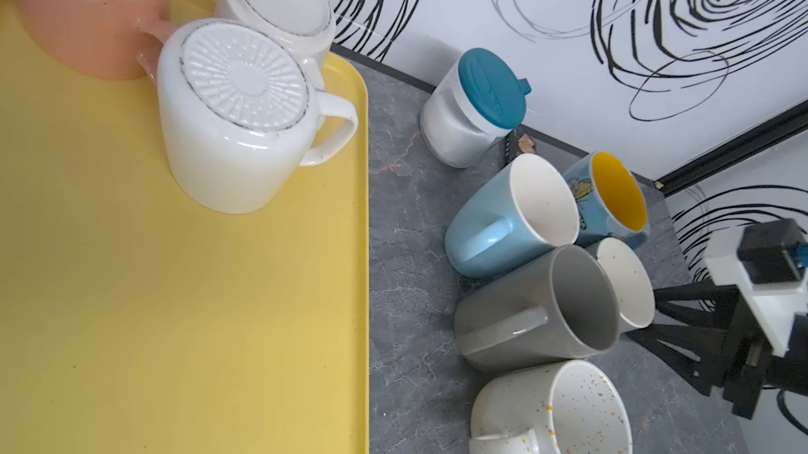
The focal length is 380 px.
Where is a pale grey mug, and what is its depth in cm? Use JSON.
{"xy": [542, 315], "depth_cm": 27.0}
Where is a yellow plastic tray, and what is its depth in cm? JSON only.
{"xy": [108, 346], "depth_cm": 22.6}
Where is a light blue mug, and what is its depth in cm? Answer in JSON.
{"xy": [519, 218], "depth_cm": 29.6}
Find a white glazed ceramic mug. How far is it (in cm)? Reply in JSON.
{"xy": [549, 441], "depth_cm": 25.3}
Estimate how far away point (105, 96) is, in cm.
26.8
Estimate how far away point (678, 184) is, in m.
0.721
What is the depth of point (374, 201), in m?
0.363
